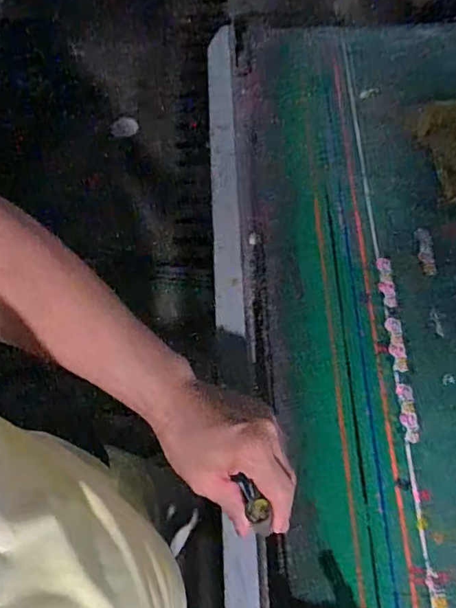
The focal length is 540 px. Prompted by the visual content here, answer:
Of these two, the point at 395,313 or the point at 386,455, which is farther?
the point at 395,313

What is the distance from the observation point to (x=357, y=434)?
551 mm

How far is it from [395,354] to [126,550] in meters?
0.361

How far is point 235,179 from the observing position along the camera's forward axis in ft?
2.210

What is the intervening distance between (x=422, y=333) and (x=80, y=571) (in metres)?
0.441

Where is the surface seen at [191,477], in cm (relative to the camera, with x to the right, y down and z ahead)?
(-3.1, 15.0, 44.5)

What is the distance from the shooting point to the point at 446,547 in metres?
0.488

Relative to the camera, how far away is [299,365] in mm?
597

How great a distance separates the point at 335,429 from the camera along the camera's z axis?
0.557 metres

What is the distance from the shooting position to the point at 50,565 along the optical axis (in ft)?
0.868

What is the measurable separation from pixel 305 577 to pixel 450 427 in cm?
20.9

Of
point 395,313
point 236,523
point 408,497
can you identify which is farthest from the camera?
point 395,313

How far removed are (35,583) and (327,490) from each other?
1.106 feet

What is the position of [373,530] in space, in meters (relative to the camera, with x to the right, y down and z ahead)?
(0.138, 0.217, 0.500)

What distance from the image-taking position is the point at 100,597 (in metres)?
0.287

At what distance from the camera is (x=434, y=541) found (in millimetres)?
490

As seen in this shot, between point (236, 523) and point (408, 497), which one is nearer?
point (236, 523)

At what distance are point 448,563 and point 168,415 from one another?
29.4 centimetres

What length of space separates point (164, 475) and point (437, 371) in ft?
1.139

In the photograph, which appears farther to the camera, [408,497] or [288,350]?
[288,350]

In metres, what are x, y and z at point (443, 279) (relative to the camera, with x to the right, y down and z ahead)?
(0.239, -0.022, 0.627)

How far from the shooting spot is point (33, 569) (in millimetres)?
254

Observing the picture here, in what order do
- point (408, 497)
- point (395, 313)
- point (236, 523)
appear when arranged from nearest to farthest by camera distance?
point (236, 523), point (408, 497), point (395, 313)
